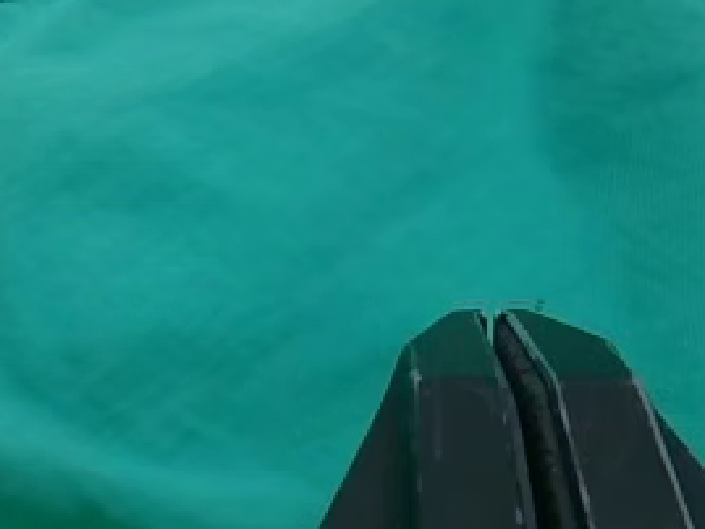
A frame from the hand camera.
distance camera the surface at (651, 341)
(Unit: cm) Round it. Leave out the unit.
11

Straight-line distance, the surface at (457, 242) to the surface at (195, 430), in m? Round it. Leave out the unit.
0.04

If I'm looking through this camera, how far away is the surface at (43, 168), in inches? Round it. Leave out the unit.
4

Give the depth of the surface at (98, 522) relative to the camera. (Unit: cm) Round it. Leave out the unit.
9

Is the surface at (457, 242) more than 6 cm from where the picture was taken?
yep

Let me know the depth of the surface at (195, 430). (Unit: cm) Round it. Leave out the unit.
10

